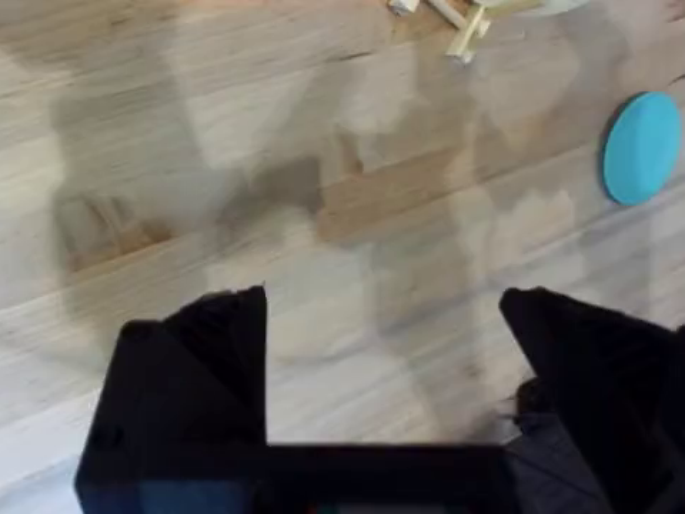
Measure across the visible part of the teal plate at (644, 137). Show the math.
True span ≈ 11.6 cm
Opposite edges: (616, 200), (668, 96)
Span in pixels = sqrt((668 - 616)^2 + (200 - 96)^2) = 116 px
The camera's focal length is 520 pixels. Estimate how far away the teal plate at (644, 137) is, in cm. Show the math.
Distance = focal length * true span / span in pixels = 520 * 11.6 / 116 = 52.0 cm
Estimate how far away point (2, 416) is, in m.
0.367
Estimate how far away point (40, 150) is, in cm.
33.2
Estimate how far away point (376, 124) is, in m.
0.420
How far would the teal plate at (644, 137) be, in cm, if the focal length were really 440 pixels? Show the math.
Distance = focal length * true span / span in pixels = 440 * 11.6 / 116 = 44.0 cm
